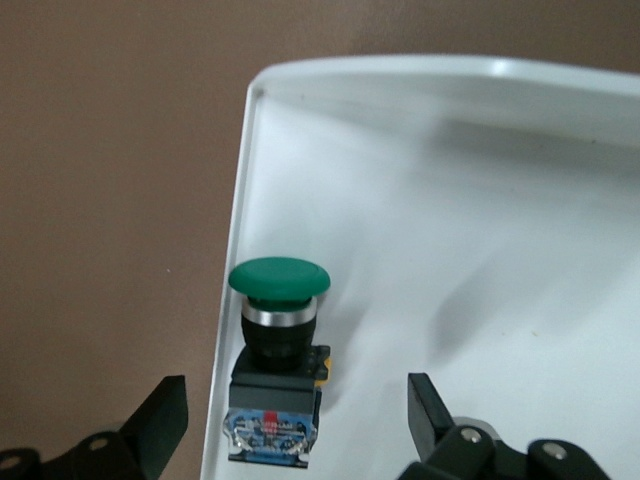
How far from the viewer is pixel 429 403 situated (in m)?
0.124

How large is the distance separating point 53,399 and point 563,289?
352 mm

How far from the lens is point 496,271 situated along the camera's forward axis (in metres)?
0.227

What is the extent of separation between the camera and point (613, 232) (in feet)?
0.714

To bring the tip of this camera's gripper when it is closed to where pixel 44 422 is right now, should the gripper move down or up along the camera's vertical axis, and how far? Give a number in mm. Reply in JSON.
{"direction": "down", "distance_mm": 73}

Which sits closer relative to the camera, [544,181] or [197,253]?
[544,181]

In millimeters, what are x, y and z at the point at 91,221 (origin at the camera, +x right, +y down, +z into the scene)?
(-152, -13, 253)

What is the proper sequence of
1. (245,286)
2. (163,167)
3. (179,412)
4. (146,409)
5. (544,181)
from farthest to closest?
1. (163,167)
2. (544,181)
3. (245,286)
4. (179,412)
5. (146,409)

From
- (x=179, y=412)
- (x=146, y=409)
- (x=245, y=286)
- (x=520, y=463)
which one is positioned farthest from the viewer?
(x=245, y=286)

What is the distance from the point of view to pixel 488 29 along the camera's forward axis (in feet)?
0.719

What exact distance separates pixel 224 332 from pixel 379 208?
0.406ft

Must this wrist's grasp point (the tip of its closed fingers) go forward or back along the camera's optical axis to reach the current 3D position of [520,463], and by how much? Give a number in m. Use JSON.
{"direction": "back", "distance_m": 0.064}

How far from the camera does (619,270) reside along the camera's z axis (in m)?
0.220

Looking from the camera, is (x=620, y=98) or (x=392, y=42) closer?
(x=620, y=98)

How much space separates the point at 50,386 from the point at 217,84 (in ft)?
0.800

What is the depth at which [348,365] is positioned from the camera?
9.61 inches

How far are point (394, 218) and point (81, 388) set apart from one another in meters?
0.250

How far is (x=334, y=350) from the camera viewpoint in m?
0.243

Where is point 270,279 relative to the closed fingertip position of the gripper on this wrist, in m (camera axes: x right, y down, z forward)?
(-0.015, -0.041, 0.027)

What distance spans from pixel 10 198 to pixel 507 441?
360mm

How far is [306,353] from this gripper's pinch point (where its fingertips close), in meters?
0.034

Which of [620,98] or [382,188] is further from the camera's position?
[382,188]

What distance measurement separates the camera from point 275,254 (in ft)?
0.768

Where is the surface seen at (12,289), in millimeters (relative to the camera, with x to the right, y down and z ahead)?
(-215, 33, 265)

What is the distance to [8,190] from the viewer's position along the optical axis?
25.3 centimetres

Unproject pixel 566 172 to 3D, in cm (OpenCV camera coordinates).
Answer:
(13.6, -3.9, 21.4)

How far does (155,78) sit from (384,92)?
14.5cm
